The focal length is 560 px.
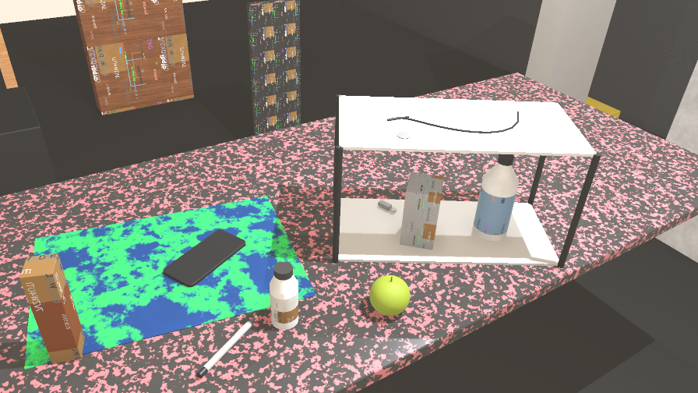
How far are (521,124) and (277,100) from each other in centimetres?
194.6

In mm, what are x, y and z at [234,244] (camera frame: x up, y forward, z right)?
(-93, 1091, -224)

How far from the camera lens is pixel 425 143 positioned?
3.154ft

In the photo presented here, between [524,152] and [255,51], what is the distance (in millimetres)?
1927

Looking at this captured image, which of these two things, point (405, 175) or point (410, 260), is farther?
point (405, 175)

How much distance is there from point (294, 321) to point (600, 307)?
1.616 meters

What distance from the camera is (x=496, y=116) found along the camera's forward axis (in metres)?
1.061

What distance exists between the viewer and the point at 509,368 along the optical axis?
188.2cm

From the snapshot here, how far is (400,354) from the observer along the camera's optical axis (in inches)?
35.28

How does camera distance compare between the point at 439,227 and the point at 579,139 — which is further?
the point at 439,227

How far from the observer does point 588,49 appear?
215.5 centimetres

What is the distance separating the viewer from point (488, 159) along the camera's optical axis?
1.431 m

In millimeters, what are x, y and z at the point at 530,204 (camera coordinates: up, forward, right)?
(-18, 1258, 407)

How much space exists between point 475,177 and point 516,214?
0.169 m

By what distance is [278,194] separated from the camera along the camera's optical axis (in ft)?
4.131

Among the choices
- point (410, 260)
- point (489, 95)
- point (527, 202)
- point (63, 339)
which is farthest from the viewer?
point (489, 95)

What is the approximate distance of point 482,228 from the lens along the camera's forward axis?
1135mm
